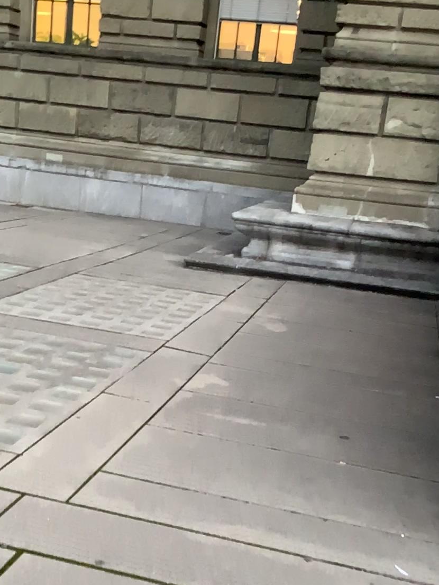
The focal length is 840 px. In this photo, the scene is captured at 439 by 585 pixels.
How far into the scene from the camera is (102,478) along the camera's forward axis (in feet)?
12.5

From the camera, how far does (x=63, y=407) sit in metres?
4.67

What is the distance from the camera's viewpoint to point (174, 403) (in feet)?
16.1

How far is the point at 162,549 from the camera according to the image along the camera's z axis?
322 centimetres

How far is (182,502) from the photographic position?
3661 millimetres

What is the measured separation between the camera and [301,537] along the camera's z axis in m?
3.46

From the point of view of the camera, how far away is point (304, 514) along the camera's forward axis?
3.69 m
